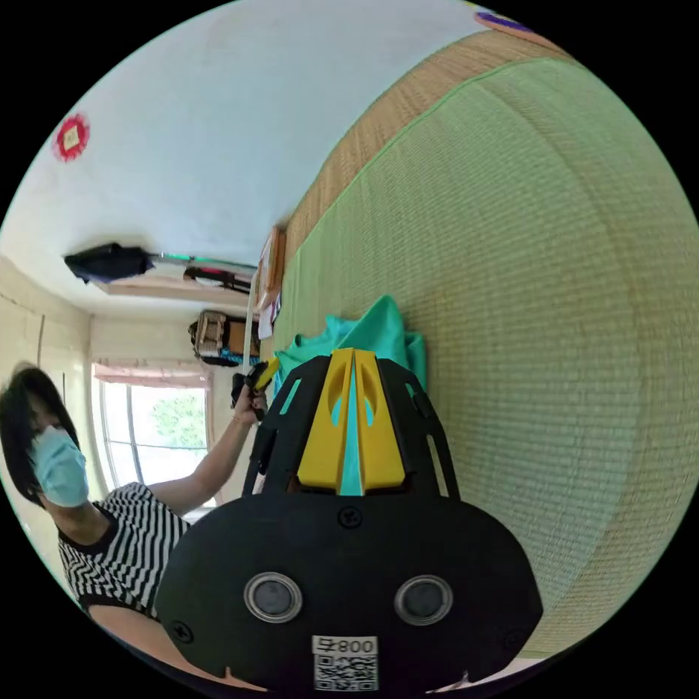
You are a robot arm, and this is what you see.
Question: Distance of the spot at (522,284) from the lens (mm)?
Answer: 164 mm

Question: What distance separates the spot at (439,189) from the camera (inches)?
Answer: 9.9 in

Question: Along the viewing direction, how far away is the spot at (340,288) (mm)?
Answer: 488 mm

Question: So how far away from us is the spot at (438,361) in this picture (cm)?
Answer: 25.1 cm

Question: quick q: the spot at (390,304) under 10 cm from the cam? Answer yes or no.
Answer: No

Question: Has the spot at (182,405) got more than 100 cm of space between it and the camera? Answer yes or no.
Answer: Yes

